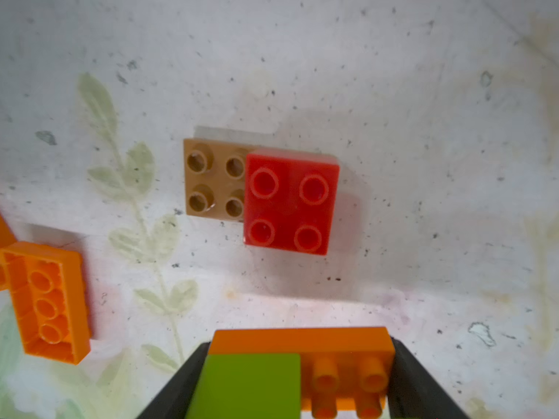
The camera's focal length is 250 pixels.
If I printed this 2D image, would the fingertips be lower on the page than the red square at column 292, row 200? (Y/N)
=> Y.
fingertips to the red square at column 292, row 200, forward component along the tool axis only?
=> That'd be 14 millimetres.
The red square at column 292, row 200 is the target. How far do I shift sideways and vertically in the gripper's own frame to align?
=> Go 2 millimetres left and 55 millimetres up.
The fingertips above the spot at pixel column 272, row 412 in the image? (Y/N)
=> Y.
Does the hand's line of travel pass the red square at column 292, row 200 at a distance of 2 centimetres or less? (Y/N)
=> N.
